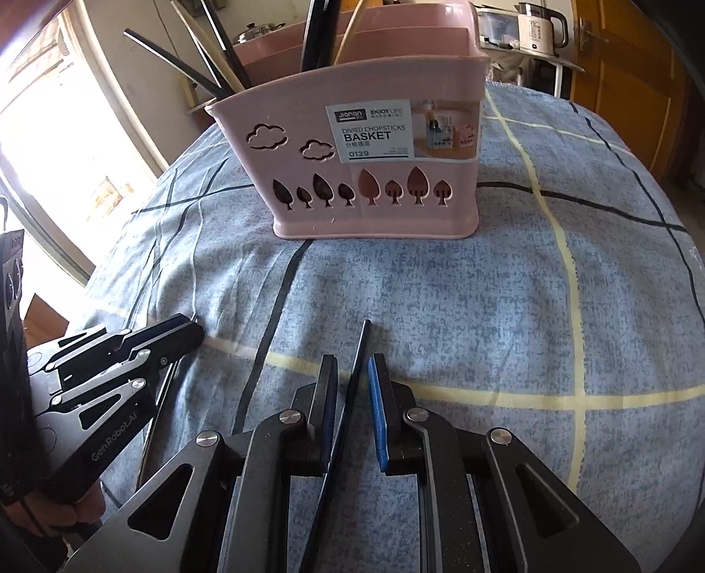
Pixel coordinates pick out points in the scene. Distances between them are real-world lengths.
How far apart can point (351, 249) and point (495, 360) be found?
4.12 inches

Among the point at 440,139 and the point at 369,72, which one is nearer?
the point at 369,72

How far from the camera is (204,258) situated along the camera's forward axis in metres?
0.196

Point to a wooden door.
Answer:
(630,79)

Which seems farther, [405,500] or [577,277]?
[577,277]

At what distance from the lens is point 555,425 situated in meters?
0.087

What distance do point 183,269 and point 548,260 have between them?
267 mm

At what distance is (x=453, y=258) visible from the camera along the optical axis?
147 millimetres

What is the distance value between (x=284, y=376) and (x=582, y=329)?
0.161 m

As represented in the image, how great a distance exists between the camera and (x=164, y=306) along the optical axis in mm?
181

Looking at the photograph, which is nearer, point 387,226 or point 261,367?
point 261,367

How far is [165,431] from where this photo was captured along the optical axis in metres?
0.128

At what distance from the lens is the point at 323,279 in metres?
0.159

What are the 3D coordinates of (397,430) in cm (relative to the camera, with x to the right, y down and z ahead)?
(1.4, 4.1, 7.4)

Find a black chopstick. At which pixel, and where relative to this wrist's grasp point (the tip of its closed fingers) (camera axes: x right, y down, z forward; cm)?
(347,405), offset (-0.2, 1.4, -1.0)

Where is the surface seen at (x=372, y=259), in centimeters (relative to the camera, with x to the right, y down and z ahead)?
(1.3, -2.2, 15.9)

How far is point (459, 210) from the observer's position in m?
0.145

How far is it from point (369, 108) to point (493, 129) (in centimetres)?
20.7

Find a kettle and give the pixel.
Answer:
(539,24)

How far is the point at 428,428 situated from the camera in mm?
72
